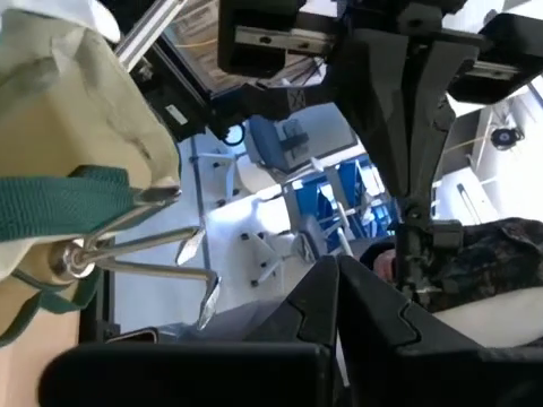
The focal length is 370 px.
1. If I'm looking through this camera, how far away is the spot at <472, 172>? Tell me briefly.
The camera is separated from the spot at <472, 172> by 429.6 cm.
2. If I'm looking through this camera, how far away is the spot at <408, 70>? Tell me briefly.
The camera is separated from the spot at <408, 70> by 18.6 cm.
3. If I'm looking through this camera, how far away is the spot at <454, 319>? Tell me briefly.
The camera is separated from the spot at <454, 319> by 71.4 cm.
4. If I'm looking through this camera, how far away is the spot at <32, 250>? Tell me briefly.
The camera is separated from the spot at <32, 250> by 12.3 cm.
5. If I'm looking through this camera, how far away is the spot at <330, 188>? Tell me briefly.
The camera is separated from the spot at <330, 188> by 364.2 cm.
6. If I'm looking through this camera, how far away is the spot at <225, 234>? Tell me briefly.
The camera is separated from the spot at <225, 234> by 272.4 cm.
